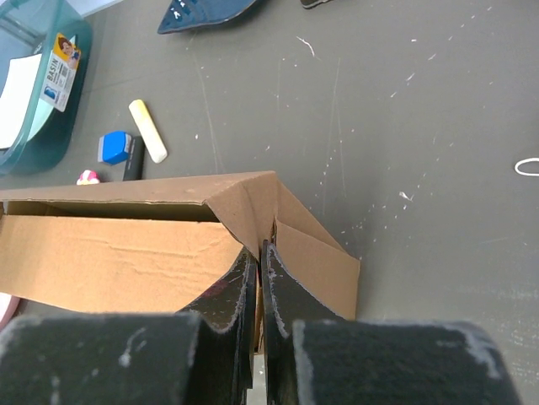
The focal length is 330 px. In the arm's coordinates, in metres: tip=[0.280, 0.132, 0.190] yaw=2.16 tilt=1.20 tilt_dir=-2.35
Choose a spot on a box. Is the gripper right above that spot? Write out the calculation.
Box: pixel (130, 246)
Where the gripper would land: (296, 260)
Offset right in the picture ≈ -0.090 m
Offset up in the picture ≈ 0.008 m
Picture right, in the arm's axes = (cos(yaw), sin(yaw)) = (cos(2.16), sin(2.16)) = (-0.556, 0.831)
Picture up, in the arm's axes = (-sin(yaw), cos(yaw)) = (-0.831, -0.556)
Move = offset right × picture right + offset up × picture up = -0.090 × (-0.556, 0.831) + 0.008 × (-0.831, -0.556) = (0.043, -0.079) m
Goal = tip + move = (0.280, 0.132) + (0.043, -0.079) = (0.323, 0.053) m
Length of the move = √(0.043² + (-0.079)²) = 0.090 m
Lined up (within 0.02 m)? 0.090 ≥ 0.02, so no
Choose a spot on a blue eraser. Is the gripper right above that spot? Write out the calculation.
Blue eraser: pixel (113, 152)
Where the gripper would land: (296, 260)
Offset right in the picture ≈ -0.333 m
Offset up in the picture ≈ 0.185 m
Picture right, in the arm's axes = (cos(yaw), sin(yaw)) = (cos(2.16), sin(2.16)) = (-0.556, 0.831)
Picture up, in the arm's axes = (-sin(yaw), cos(yaw)) = (-0.831, -0.556)
Move = offset right × picture right + offset up × picture up = -0.333 × (-0.556, 0.831) + 0.185 × (-0.831, -0.556) = (0.031, -0.380) m
Goal = tip + move = (0.280, 0.132) + (0.031, -0.380) = (0.311, -0.248) m
Length of the move = √(0.031² + (-0.380)²) = 0.381 m
Lined up (within 0.02 m)? 0.381 ≥ 0.02, so no
